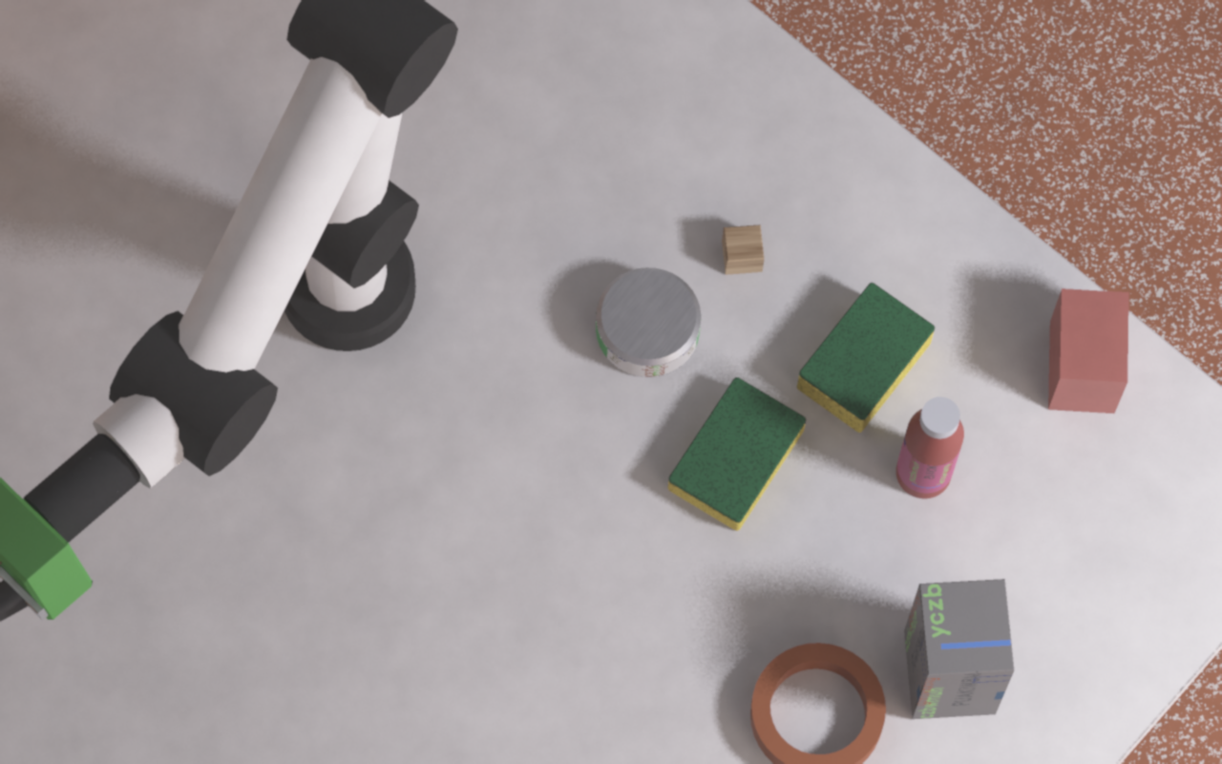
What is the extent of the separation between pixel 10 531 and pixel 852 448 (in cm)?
72.2

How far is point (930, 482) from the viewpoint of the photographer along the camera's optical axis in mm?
3184

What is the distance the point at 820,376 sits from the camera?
3.218 metres

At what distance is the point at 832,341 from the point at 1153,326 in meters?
1.016

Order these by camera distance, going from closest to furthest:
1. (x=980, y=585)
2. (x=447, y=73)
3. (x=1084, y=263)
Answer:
1. (x=980, y=585)
2. (x=447, y=73)
3. (x=1084, y=263)

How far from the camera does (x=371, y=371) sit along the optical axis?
10.665 ft

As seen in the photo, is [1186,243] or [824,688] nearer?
[824,688]

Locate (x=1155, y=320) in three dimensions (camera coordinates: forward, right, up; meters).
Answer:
(4.169, 0.567, 0.064)

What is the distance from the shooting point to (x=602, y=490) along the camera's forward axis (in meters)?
3.220

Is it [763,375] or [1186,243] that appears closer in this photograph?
[763,375]

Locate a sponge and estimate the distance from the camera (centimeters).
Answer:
[865,357], 322.4 centimeters

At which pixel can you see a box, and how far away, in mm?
(958,648), 3046 mm

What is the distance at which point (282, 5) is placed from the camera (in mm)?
3359

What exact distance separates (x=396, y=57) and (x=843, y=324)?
0.539 m

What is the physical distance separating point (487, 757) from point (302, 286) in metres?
0.413

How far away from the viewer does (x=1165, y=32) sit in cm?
428.1

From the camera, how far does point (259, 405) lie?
2945 mm

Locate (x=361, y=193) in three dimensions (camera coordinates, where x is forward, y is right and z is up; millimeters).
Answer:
(3036, -189, 143)

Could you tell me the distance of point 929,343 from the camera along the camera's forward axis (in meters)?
3.257
